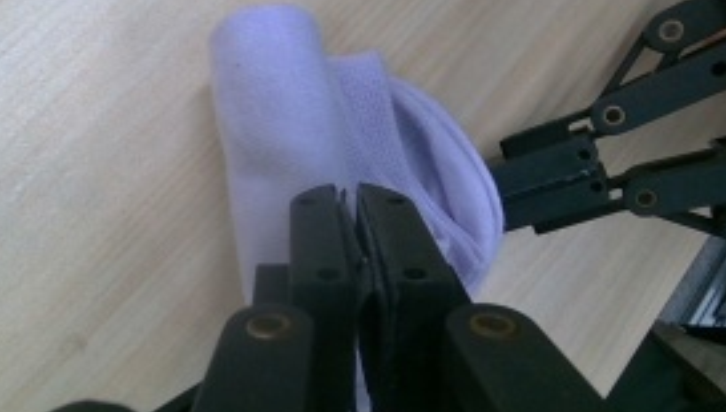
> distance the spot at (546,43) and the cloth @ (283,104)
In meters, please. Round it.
0.12 m
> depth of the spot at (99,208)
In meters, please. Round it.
0.14 m
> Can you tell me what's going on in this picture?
Two black robotic grippers are at a rolled or folded light purple cloth lying on a pale wood-grain surface.
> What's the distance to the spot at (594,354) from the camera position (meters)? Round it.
0.21 m
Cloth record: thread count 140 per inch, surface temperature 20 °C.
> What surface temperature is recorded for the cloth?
20 °C
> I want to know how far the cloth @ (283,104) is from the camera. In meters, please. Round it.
0.12 m
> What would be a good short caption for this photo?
Robot grippers handling a lavender cloth
